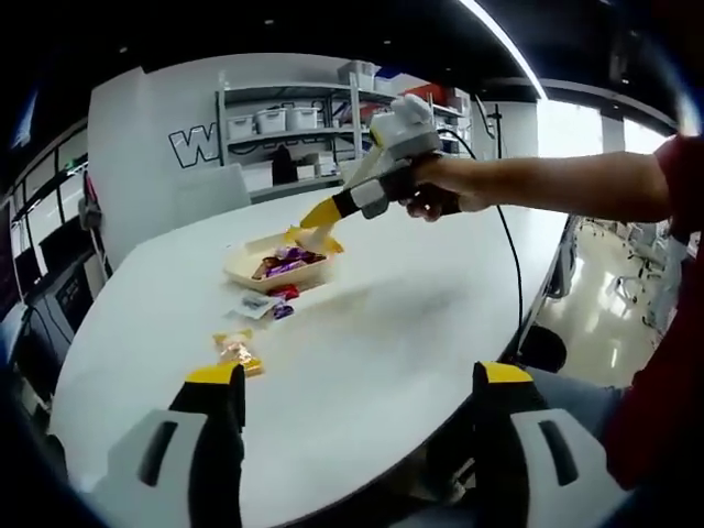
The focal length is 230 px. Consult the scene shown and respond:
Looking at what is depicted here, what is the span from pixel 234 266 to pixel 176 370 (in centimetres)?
23.3

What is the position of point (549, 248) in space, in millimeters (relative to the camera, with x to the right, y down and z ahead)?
(467, -39, 421)

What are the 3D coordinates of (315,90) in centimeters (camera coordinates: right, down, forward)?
(-48.9, -201.7, 213.1)

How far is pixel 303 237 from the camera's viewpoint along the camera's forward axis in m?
0.260

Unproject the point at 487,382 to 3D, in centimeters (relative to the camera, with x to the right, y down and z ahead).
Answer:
(5.7, 5.1, 8.0)

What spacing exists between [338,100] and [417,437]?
137.96 inches

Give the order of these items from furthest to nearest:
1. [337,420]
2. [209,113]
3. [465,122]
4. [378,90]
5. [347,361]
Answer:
[465,122] > [378,90] > [209,113] > [347,361] > [337,420]

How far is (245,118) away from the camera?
1.729m

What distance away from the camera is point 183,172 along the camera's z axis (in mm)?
1876

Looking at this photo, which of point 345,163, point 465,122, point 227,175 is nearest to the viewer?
point 227,175

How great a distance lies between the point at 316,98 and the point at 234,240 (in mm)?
2833

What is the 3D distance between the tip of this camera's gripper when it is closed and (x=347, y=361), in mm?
109

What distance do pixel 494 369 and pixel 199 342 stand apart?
316mm

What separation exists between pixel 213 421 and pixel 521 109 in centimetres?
624.2

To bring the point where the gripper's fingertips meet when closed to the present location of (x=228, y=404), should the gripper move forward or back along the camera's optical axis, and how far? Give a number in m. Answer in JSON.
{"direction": "back", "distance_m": 0.058}

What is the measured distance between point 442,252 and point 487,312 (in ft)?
0.627

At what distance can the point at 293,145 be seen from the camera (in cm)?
254.7

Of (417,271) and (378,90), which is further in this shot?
(378,90)

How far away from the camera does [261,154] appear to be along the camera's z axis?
237.7 centimetres

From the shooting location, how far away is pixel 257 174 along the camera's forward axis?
2.178 meters

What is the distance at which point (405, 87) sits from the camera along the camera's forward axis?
3.208m

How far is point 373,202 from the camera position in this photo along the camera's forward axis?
233mm

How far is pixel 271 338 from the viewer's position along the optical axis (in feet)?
0.836

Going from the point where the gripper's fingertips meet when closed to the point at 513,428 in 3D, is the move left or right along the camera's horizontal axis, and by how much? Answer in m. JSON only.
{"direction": "right", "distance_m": 0.055}

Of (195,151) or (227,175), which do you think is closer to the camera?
(227,175)

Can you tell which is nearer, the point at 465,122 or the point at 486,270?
the point at 486,270

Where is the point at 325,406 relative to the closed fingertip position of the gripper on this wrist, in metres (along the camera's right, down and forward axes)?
(-0.025, 0.073, 0.050)
